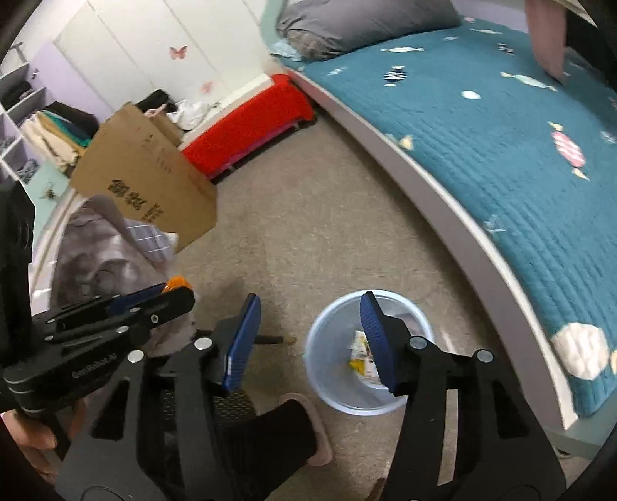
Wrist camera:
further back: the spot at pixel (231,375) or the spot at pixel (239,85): the spot at pixel (239,85)
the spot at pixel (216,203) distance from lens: 134.4 centimeters
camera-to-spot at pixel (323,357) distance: 48.4 centimeters
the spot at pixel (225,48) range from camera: 108.1 centimeters
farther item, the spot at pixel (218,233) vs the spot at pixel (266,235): the spot at pixel (218,233)
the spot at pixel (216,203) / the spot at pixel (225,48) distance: 103.7 centimeters
